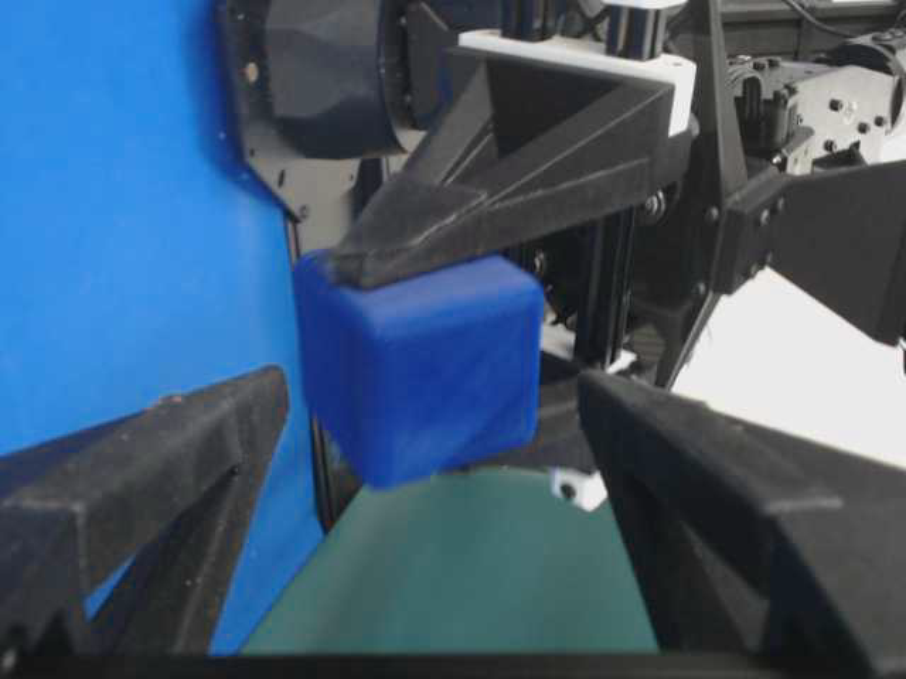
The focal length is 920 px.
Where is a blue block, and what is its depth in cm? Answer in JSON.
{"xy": [419, 367], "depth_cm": 16.3}
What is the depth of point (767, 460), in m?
0.10
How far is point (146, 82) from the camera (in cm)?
46.9
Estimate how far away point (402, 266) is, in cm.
16.9
